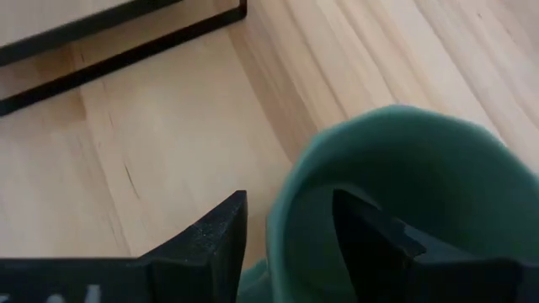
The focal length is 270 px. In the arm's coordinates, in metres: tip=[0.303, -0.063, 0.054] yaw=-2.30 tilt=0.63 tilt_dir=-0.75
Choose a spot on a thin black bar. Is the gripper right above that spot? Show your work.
Thin black bar: pixel (21, 100)
Where the gripper would land: (281, 209)
Error right in the image ~ -0.170 m
Error up in the image ~ 0.068 m
Image right, in the arm's axes = (cos(yaw), sin(yaw)) = (cos(-2.30), sin(-2.30)) = (-0.666, -0.746)
Image up, in the arm's axes = (-sin(yaw), cos(yaw)) = (0.746, -0.666)
Move = error right * image right + error up * image up = -0.170 * (-0.666, -0.746) + 0.068 * (0.746, -0.666) = (0.164, 0.082) m
Target = tip + move = (0.303, -0.063) + (0.164, 0.082) = (0.467, 0.019) m
Length of the move = sqrt(0.164**2 + 0.082**2) = 0.183 m
Lined up (within 0.02 m)? 0.183 >= 0.02, so no
